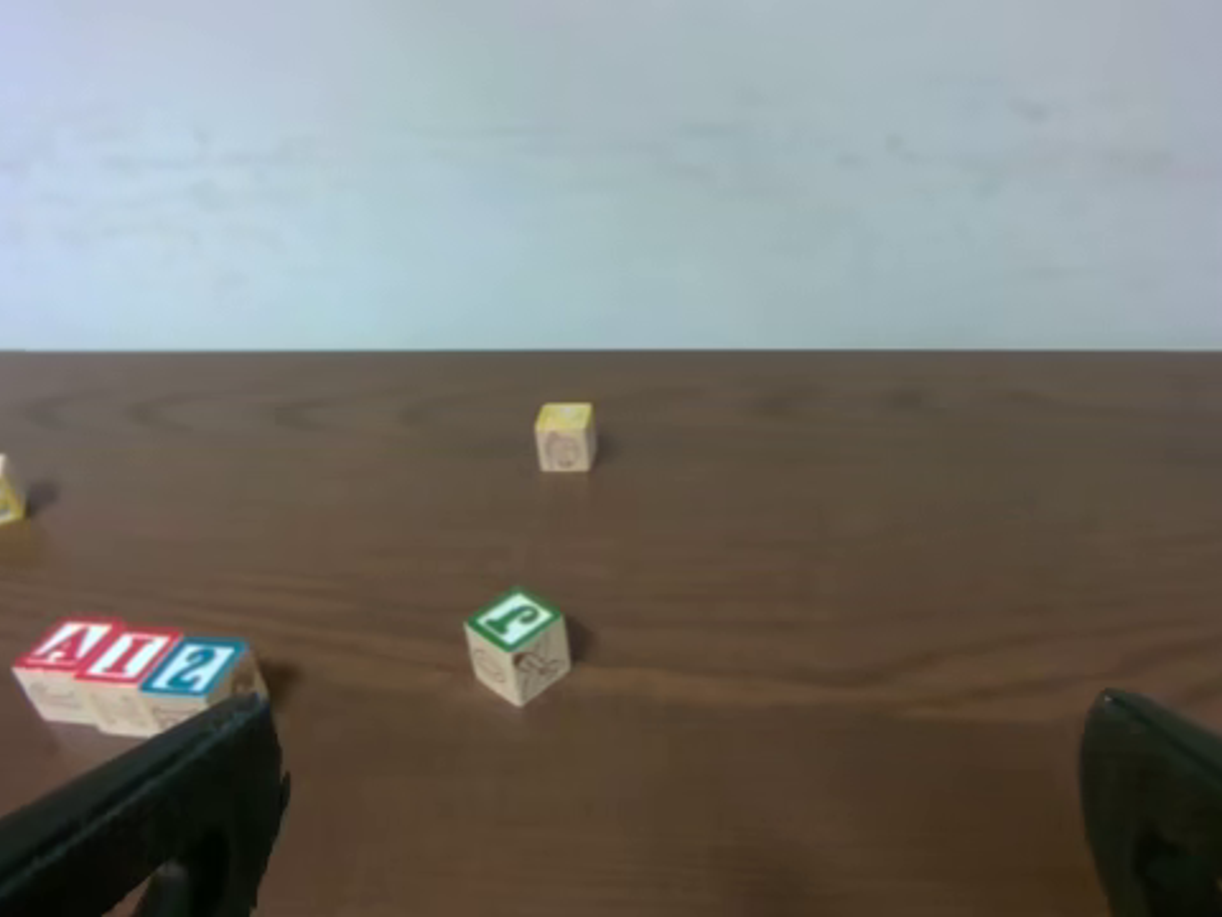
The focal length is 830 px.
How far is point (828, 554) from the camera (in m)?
0.410
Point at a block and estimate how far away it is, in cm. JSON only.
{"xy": [515, 632], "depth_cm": 32.9}
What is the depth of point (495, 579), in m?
0.404
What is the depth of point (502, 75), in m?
0.562
